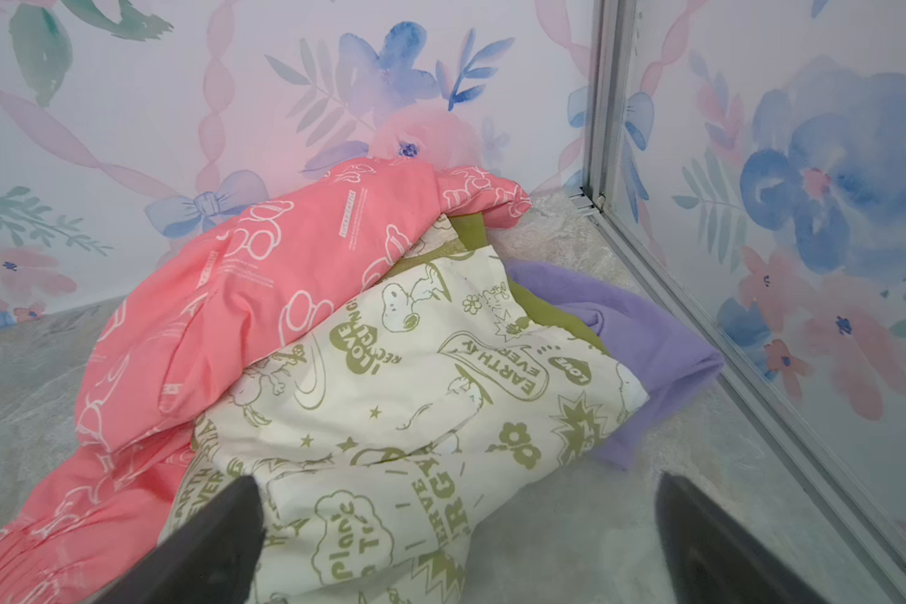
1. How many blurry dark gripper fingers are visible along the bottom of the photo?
Two
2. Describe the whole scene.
Several crumpled pieces of fabric lie in a pile on a grey, marble-look surface. The pile includes coral-pink fabric with white outlines, cream fabric with olive-green cartoon prints, and plain purple fabric. Behind and to the right are pale panels painted with pink and blue flowers, ribbons and bows, and blurry dark gripper fingers show at the bottom.
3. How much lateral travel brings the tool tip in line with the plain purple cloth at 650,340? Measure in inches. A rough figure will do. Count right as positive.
6
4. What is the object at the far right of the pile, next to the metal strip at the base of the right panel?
A piece of plain purple cloth
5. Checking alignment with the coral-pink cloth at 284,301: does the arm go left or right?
left
